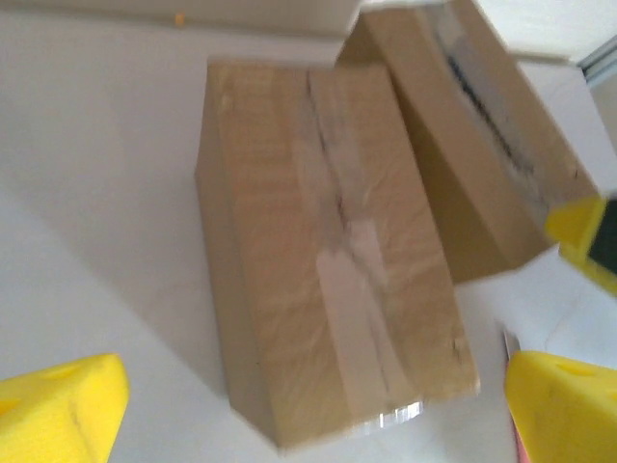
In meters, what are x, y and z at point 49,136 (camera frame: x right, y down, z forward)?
(-0.244, -0.089, 0.352)

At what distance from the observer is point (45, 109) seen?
35.9 centimetres

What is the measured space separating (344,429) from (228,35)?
0.438 meters

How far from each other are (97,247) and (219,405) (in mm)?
177

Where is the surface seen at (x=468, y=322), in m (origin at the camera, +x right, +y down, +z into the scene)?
(0.181, 0.104, 0.430)

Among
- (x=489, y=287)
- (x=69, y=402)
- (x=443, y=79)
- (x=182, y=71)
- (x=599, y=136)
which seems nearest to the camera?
(x=69, y=402)

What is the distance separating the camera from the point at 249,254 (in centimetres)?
20.7

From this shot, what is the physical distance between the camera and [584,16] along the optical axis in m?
0.566

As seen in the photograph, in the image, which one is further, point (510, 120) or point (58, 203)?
point (58, 203)

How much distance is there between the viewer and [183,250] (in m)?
0.358

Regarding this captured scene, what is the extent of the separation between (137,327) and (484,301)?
375 millimetres

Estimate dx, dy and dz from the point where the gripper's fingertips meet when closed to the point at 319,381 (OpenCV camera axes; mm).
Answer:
(4, 44, 106)

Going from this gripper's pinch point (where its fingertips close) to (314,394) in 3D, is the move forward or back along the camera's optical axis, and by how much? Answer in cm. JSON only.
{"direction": "forward", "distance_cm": 10.3}

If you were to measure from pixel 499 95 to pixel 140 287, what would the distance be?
351 mm

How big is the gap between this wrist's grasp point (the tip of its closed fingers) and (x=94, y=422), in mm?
50

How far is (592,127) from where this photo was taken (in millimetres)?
617

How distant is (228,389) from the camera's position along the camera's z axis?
1.072 feet

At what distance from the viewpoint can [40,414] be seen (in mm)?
66

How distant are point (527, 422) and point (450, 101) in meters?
0.264

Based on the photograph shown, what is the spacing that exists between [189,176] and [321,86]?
184mm

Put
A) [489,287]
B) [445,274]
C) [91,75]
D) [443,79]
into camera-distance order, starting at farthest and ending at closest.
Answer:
[489,287], [91,75], [443,79], [445,274]

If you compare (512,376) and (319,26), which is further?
(319,26)

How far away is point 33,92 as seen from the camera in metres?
0.360

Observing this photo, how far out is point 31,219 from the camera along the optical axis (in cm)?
32.7

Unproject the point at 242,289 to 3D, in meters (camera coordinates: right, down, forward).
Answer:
(-0.038, 0.034, 0.217)

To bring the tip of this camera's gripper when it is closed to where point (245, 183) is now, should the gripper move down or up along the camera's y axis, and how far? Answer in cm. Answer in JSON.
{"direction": "up", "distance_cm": 6.2}

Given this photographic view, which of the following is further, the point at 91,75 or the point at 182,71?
the point at 182,71
